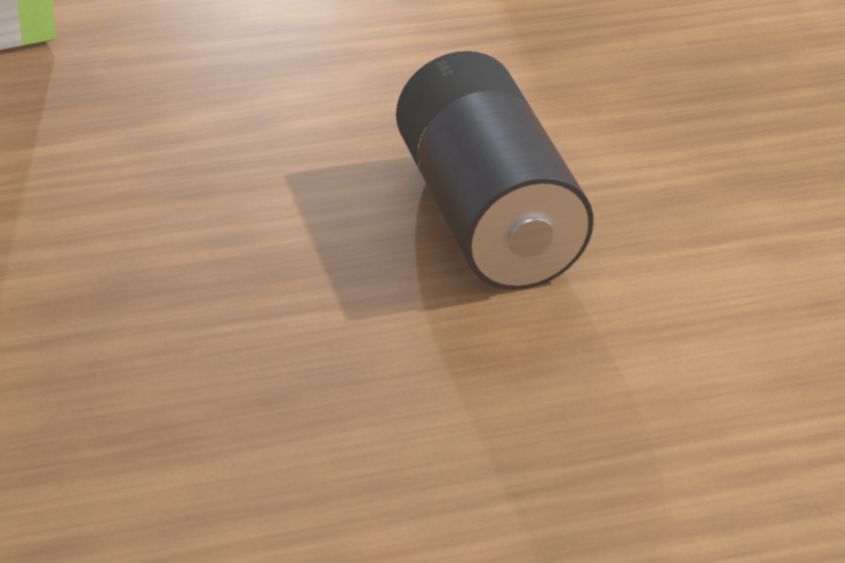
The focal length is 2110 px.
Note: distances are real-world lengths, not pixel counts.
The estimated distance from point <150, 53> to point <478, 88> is 121 millimeters.
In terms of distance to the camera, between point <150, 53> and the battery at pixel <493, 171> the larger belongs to point <150, 53>.
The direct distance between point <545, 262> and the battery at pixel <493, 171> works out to 28 millimeters.
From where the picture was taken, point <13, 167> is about 563 millimeters away.
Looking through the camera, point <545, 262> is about 517 millimeters away.
